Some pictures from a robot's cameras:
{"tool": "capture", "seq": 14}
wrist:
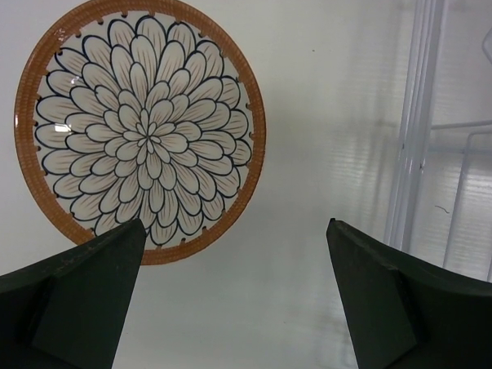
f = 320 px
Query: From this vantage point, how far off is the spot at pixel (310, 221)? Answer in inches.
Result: 10.4
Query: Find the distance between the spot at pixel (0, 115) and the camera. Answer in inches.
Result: 11.7
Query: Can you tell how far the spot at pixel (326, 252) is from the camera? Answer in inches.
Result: 10.4
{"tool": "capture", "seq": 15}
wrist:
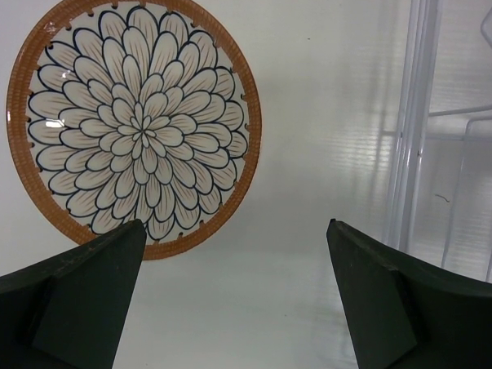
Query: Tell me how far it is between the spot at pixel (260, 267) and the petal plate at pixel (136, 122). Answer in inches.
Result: 6.3
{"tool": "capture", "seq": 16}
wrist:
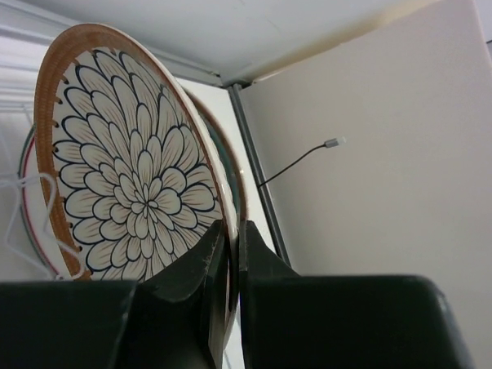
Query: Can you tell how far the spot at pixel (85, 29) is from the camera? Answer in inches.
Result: 6.6
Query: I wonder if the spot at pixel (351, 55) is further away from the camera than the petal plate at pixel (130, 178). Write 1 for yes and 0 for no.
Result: 1
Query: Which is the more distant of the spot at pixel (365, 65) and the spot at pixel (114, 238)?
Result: spot at pixel (365, 65)
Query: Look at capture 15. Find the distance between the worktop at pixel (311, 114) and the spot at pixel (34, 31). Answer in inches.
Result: 8.6
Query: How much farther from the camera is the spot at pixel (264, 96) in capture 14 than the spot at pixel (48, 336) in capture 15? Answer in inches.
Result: 7.1
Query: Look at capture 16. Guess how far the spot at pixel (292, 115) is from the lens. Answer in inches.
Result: 36.3
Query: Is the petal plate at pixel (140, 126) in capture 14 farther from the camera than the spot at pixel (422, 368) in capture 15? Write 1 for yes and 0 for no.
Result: 1
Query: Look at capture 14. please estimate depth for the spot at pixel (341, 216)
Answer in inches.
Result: 10.2
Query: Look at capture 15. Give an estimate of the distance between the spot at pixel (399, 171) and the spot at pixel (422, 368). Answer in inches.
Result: 7.7
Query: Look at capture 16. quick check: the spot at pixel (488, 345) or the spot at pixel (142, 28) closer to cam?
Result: spot at pixel (142, 28)
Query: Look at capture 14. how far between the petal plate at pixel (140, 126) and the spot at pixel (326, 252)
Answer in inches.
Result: 7.4
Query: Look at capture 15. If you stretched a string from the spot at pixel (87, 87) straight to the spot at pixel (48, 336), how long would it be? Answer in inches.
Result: 9.2
